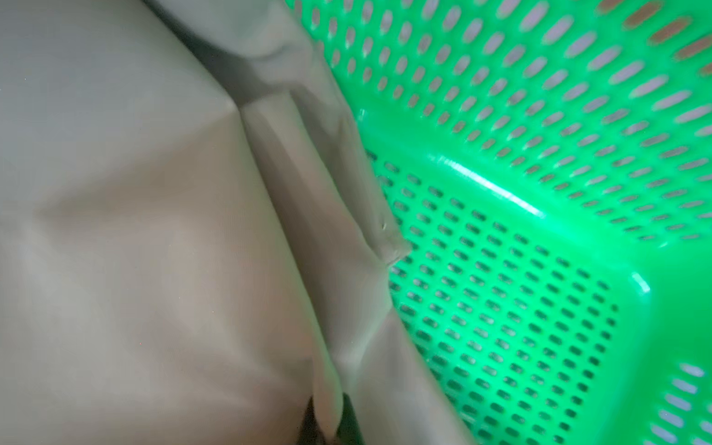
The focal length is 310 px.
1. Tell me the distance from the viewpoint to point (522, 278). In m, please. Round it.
0.15 m.
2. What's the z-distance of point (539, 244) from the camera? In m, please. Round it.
0.15 m.
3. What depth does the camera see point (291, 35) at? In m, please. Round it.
0.12 m.
